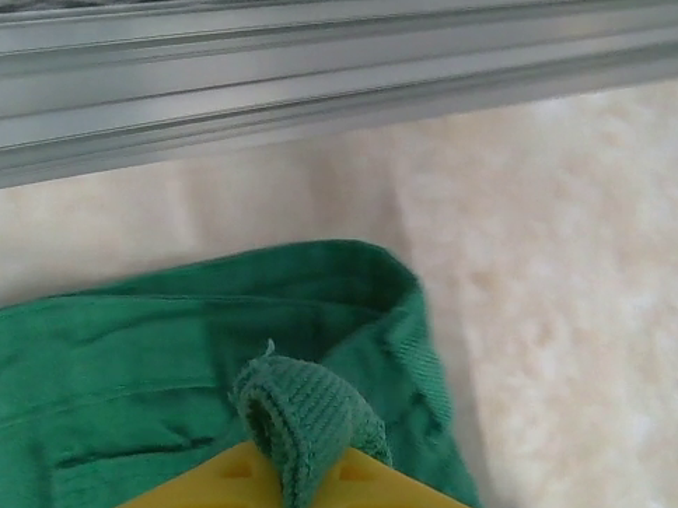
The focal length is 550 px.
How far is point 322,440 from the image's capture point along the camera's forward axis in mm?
75

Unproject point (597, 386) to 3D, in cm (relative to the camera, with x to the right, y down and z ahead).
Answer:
(13.2, 6.8, 29.1)

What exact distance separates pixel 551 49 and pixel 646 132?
76 mm

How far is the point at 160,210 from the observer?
0.18 meters

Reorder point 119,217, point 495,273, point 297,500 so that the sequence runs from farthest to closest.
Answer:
point 495,273 → point 119,217 → point 297,500

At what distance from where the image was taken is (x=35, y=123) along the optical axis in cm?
16.4

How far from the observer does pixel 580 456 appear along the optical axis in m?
0.28

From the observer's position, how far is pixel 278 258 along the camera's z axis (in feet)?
0.65

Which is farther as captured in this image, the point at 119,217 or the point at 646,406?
the point at 646,406

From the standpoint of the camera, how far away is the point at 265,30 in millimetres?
214

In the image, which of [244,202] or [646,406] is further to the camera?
[646,406]

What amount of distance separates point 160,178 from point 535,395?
200 millimetres

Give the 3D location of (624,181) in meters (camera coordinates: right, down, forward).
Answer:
(0.147, -0.037, 0.299)

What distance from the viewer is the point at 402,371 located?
21.6 cm

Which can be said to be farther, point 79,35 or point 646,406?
point 646,406

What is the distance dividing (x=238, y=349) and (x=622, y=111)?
0.24 metres

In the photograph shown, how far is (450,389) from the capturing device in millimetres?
242

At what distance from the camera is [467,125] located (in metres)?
0.25

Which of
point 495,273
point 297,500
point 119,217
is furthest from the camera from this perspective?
point 495,273

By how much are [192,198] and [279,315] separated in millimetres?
51

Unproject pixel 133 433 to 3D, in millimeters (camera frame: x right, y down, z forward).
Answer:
(-66, 58, 170)

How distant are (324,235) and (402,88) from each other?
0.07m

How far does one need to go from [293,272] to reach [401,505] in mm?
135
